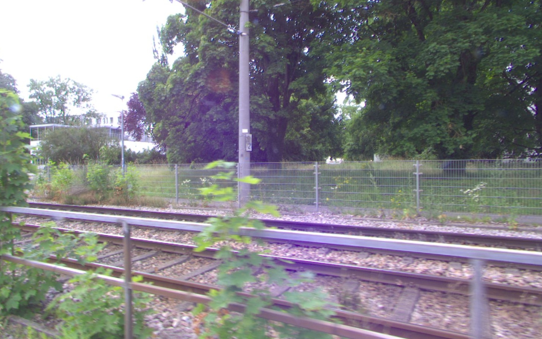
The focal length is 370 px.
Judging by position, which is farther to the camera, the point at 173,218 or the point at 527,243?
the point at 173,218

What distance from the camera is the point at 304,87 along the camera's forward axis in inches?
596

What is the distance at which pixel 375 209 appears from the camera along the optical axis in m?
11.6

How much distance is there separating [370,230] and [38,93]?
7658cm

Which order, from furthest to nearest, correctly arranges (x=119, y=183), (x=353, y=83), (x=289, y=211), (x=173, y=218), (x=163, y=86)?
(x=163, y=86), (x=119, y=183), (x=353, y=83), (x=289, y=211), (x=173, y=218)

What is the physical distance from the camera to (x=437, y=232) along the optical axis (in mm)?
8017

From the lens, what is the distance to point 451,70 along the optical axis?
1159cm

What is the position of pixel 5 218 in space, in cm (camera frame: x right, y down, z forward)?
(-245, 44, 322)

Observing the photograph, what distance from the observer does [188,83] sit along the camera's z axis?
48.5 feet

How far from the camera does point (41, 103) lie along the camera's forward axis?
67747mm

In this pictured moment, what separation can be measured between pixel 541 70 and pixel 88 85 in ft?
250

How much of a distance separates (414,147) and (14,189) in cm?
1212

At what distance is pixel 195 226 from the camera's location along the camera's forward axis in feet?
25.5

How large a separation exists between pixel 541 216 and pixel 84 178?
15.1 metres

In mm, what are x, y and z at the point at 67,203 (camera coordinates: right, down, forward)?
(-7788, 1244, 13580)

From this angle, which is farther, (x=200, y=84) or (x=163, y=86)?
(x=163, y=86)

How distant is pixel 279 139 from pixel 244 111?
281 inches

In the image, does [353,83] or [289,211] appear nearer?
[289,211]

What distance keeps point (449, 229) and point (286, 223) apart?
3.46 m

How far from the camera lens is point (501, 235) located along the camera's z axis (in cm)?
760

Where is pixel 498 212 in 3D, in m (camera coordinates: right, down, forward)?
(6.18, 1.12, 10.55)

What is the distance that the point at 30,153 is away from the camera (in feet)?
11.3

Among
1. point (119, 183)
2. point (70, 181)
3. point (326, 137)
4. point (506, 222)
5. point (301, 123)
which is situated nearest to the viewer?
point (506, 222)
